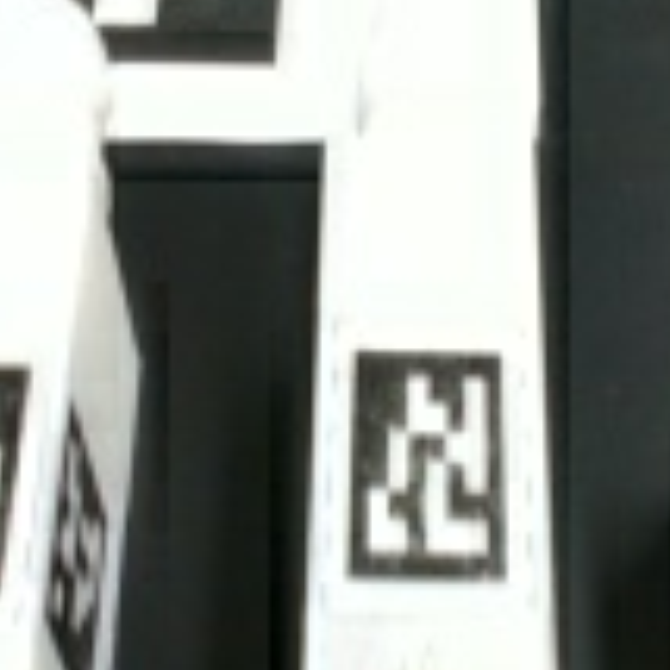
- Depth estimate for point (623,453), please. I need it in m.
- The depth is 0.158 metres.
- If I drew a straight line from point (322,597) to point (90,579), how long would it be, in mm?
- 42 millimetres or so.
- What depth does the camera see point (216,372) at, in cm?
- I'd say 16.8 centimetres.
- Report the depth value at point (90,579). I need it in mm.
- 142 millimetres, roughly.
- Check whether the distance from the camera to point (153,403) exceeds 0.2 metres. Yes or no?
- no
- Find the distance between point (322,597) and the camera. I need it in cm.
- Point (322,597) sits about 11.7 centimetres away.
